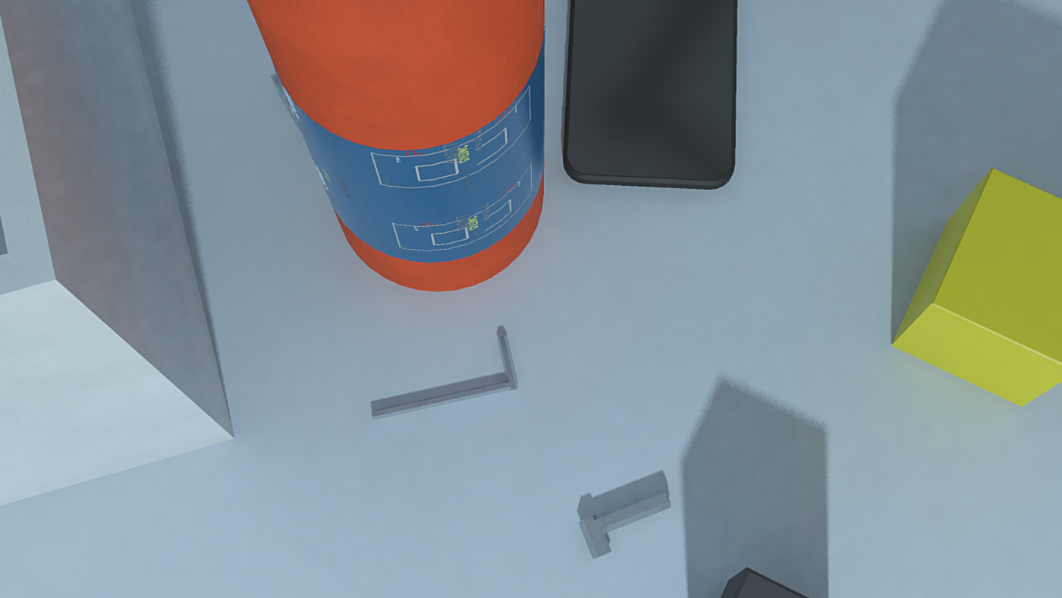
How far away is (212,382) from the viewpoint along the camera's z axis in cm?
56.2

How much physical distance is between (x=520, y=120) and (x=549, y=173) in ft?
0.45

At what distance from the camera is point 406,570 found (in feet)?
1.84

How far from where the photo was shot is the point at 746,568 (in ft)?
1.66

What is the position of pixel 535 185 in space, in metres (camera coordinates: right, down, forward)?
(0.002, -0.044, 0.550)

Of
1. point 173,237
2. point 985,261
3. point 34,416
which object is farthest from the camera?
point 173,237

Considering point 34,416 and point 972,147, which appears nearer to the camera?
point 34,416

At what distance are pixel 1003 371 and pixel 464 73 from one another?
265 mm

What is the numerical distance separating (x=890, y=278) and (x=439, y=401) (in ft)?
0.63

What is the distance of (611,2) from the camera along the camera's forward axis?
61.9 centimetres

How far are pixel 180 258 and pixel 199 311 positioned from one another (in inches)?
0.91

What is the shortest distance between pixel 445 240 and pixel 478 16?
0.16 meters

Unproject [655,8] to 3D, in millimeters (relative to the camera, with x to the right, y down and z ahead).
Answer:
(54, -125, 618)

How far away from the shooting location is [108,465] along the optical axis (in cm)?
55.8

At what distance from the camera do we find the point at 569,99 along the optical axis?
607 mm

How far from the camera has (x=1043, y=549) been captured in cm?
56.1

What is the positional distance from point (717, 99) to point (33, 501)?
12.75 inches

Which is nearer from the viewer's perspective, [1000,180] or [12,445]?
[12,445]

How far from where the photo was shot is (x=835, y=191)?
1.978 feet

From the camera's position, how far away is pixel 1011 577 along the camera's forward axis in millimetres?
558

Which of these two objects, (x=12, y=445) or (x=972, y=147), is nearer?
(x=12, y=445)

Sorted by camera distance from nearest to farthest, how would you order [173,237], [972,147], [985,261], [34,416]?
[34,416]
[985,261]
[173,237]
[972,147]

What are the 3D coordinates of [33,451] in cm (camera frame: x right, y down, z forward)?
(-17.7, 5.4, 50.9)
